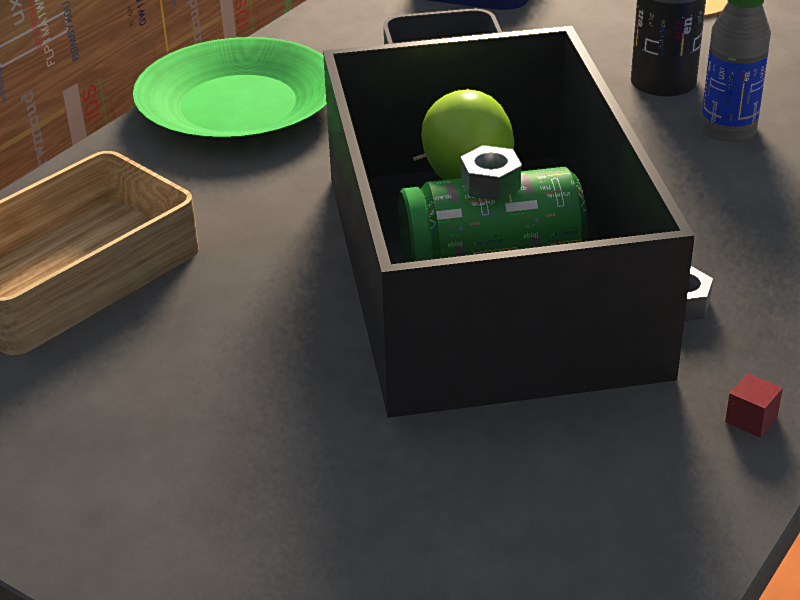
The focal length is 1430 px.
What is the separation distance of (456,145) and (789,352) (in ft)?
0.922

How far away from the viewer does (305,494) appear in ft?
2.939

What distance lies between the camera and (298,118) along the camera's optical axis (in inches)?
48.50

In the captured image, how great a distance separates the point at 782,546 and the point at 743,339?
0.189 meters

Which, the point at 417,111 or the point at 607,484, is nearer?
the point at 607,484

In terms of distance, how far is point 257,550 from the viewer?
2.818 ft

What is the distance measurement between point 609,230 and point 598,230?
1.26 inches

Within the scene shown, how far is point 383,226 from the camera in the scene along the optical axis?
3.696 ft

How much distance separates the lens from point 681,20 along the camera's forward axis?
124.2 centimetres

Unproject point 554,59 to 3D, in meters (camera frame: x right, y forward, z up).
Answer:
(0.124, 1.146, 0.193)

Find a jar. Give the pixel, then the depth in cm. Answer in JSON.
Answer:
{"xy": [491, 222], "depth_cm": 102.6}

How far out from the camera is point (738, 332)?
1014 millimetres

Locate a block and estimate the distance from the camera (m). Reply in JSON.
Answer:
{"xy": [753, 405], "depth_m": 0.916}

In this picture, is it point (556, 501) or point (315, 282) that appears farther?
point (315, 282)

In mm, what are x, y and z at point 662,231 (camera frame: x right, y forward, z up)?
(174, 944, 45)

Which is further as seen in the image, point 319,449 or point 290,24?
point 290,24

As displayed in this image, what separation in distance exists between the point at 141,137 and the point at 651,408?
1.771ft

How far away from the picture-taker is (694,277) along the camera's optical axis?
3.400ft

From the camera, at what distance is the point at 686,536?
2.819 feet
